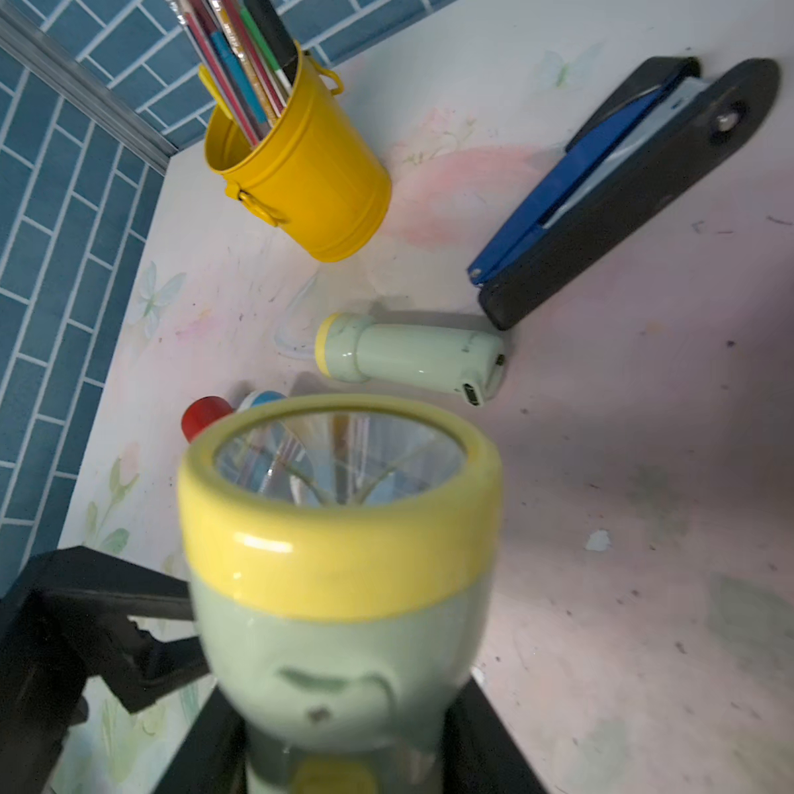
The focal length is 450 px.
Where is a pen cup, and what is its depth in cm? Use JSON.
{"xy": [309, 180], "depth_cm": 31.3}
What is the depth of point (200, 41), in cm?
28.6
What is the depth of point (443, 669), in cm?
6.8
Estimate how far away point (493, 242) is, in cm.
27.1
